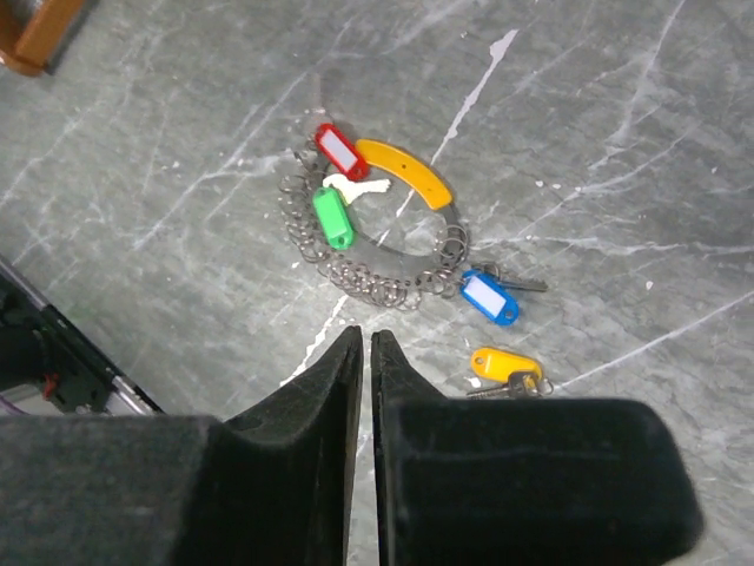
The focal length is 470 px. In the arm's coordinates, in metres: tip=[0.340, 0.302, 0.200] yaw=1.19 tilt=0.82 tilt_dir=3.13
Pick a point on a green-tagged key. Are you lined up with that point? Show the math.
Green-tagged key: at (328, 205)
Going straight down, the gripper lands at: (477, 271)
Error right in the picture ~ -0.113 m
Error up in the picture ~ 0.045 m
Picture right, in the arm's axes = (cos(yaw), sin(yaw)) = (cos(1.19), sin(1.19)) = (0.372, 0.928)
Picture up, in the arm's axes = (-sin(yaw), cos(yaw)) = (-0.928, 0.372)
Move = error right * picture right + error up * picture up = -0.113 * (0.372, 0.928) + 0.045 * (-0.928, 0.372) = (-0.084, -0.088) m
Goal = tip + move = (0.340, 0.302) + (-0.084, -0.088) = (0.256, 0.214) m
Length of the move = sqrt((-0.084)**2 + (-0.088)**2) = 0.122 m
Lined up (within 0.02 m)? 0.122 >= 0.02, so no
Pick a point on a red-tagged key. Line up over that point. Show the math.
Red-tagged key: at (333, 144)
Going straight down, the gripper lands at: (477, 271)
Error right in the picture ~ -0.106 m
Error up in the picture ~ 0.090 m
Picture right, in the arm's axes = (cos(yaw), sin(yaw)) = (cos(1.19), sin(1.19)) = (0.372, 0.928)
Picture up, in the arm's axes = (-sin(yaw), cos(yaw)) = (-0.928, 0.372)
Move = error right * picture right + error up * picture up = -0.106 * (0.372, 0.928) + 0.090 * (-0.928, 0.372) = (-0.123, -0.065) m
Goal = tip + move = (0.340, 0.302) + (-0.123, -0.065) = (0.217, 0.237) m
Length of the move = sqrt((-0.123)**2 + (-0.065)**2) = 0.139 m
Lined up already (within 0.02 m)? 0.139 >= 0.02, so no
